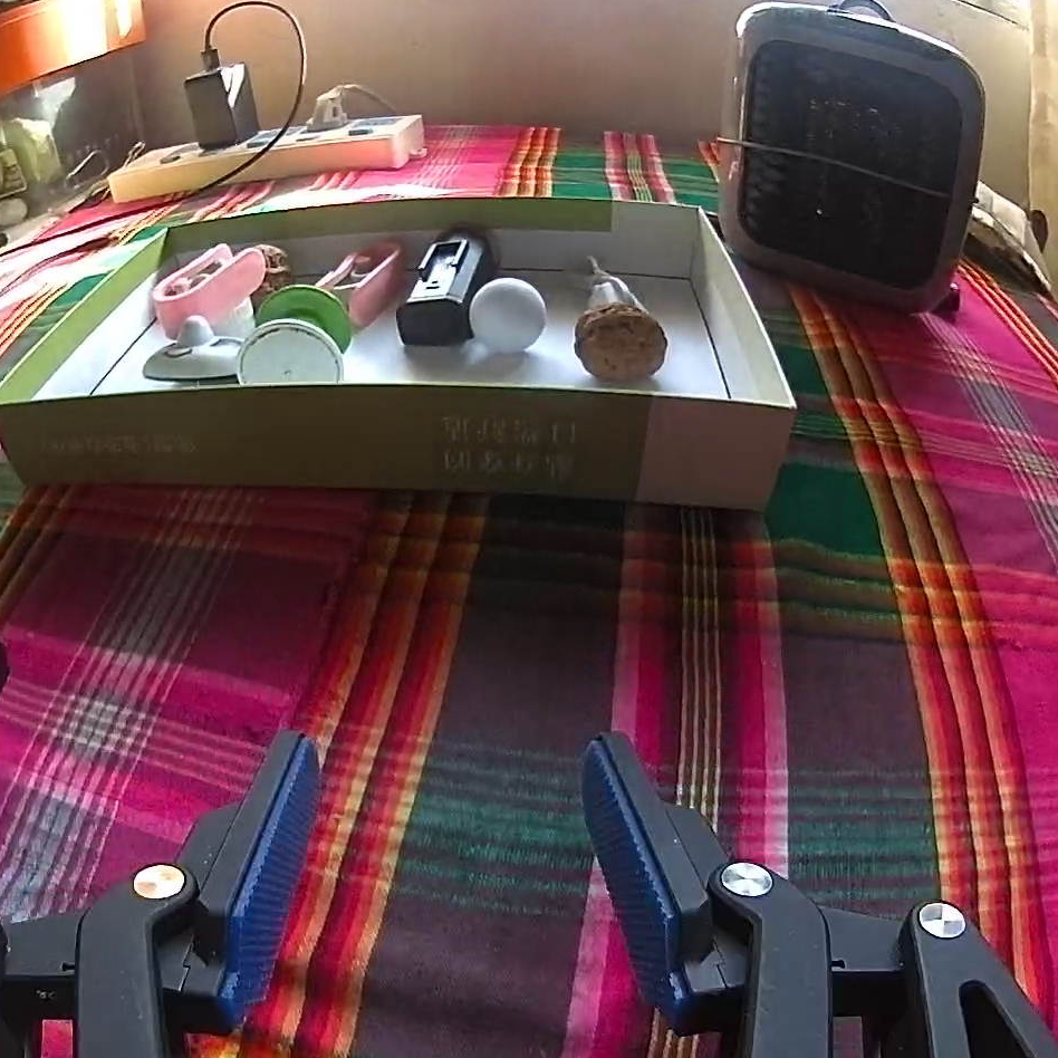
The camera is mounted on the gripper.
**If the robot picked up the plaid cloth seen at (986, 671), would it need to carry it left or right to reach the white ball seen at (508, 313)?**
Left.

**Given a maximum jaw aperture of 1 centimetre, is the white ball too wide to be grasped between the jaws? (yes/no)**
Yes.

**With respect to the plaid cloth seen at (986, 671), is the box seen at (452, 419) on the right or the left as seen in the photo?**
Left.

**Assuming the box seen at (452, 419) stays put, should the plaid cloth seen at (986, 671) be carried down or up in the picture to reach it?**
Up.

